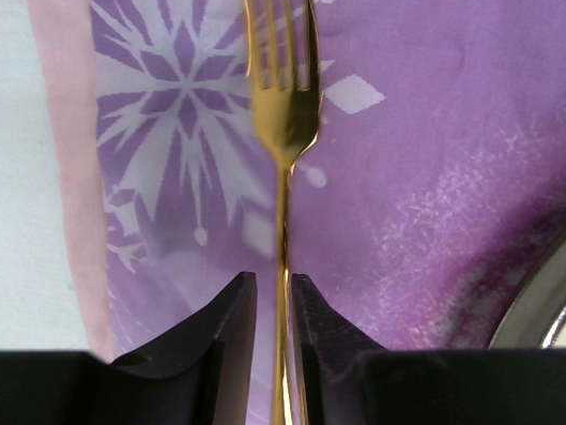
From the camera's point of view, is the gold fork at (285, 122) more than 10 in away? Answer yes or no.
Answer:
no
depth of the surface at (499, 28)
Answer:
about 12.2 cm
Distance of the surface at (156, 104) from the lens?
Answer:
about 14.6 cm
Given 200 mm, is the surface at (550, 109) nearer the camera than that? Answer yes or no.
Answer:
yes
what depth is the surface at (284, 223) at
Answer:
about 15.2 cm
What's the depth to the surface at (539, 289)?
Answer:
about 12.0 cm
